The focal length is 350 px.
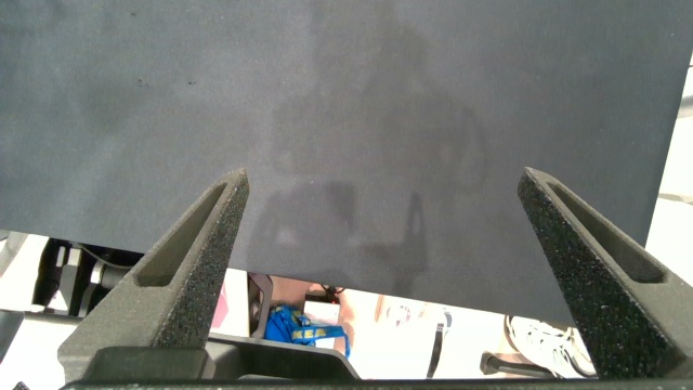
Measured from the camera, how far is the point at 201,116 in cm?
24.4

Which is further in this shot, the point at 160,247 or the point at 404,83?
the point at 404,83

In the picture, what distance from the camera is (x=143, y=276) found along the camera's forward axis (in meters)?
0.08

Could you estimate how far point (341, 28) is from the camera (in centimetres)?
25.2

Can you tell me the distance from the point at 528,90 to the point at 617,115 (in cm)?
8.0

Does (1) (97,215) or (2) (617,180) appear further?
(2) (617,180)

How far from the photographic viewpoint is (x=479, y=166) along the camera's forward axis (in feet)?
0.89

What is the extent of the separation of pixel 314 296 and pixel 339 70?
2.728ft

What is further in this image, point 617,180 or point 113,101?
point 617,180

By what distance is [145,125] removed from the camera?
0.24 metres

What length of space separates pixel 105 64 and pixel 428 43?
0.740ft

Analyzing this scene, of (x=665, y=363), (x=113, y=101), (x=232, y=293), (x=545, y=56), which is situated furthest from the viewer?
(x=232, y=293)

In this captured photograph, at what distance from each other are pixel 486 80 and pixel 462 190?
86 mm

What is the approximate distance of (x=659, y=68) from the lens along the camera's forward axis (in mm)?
285

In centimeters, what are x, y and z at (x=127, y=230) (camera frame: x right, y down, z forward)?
(-15.6, 2.4, 24.3)

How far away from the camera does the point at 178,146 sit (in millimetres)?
244

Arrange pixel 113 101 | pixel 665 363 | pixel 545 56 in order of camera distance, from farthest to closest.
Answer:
pixel 545 56, pixel 113 101, pixel 665 363

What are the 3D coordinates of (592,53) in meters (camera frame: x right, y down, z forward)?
(0.192, -0.113, 0.277)

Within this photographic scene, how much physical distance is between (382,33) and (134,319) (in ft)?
0.80

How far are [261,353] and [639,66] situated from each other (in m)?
0.39

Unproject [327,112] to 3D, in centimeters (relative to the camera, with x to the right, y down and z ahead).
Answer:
(-1.7, -6.1, 25.5)

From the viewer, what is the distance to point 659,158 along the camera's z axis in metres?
0.29

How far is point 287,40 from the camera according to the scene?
0.25 m
